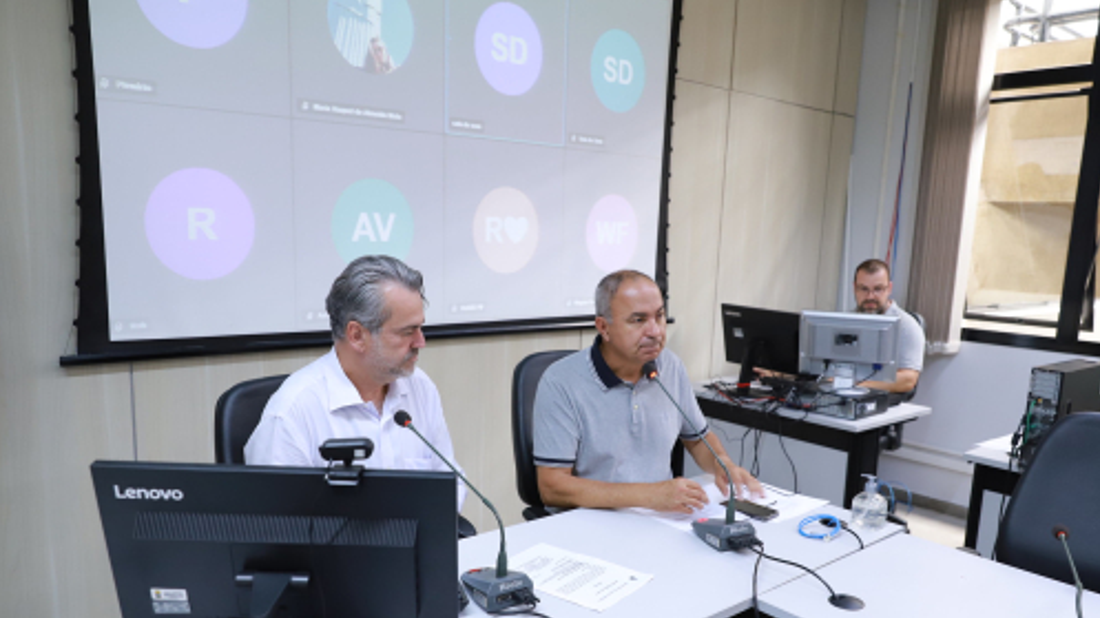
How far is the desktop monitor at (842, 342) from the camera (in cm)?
309.0
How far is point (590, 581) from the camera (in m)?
1.57
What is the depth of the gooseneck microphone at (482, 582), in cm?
142.0
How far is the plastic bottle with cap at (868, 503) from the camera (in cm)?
193.6
